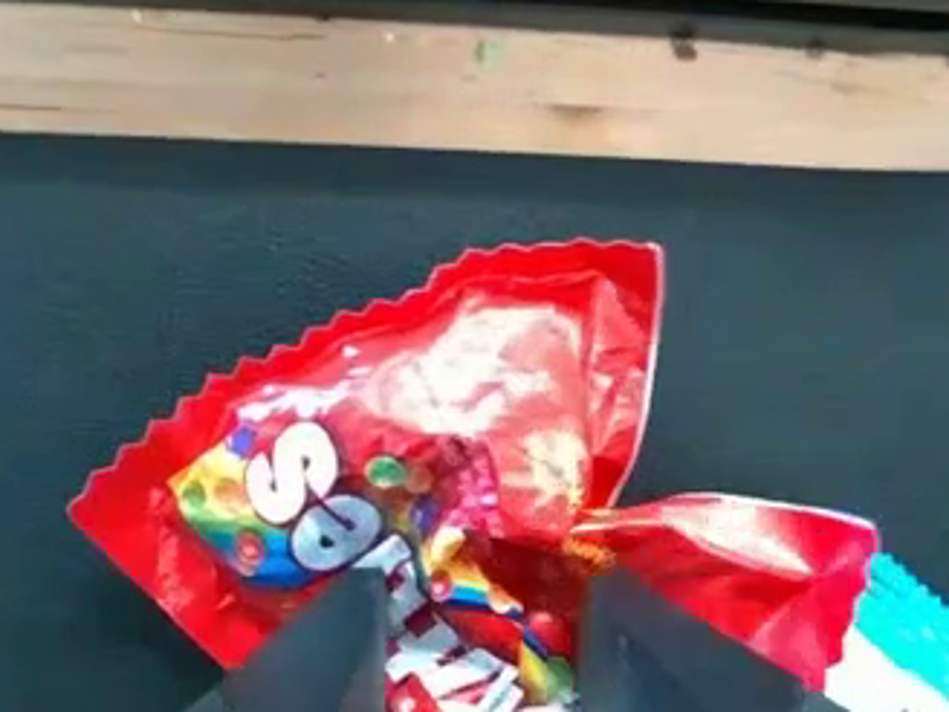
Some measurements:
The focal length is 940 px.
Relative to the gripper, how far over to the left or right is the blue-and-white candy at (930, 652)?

right by 49 mm

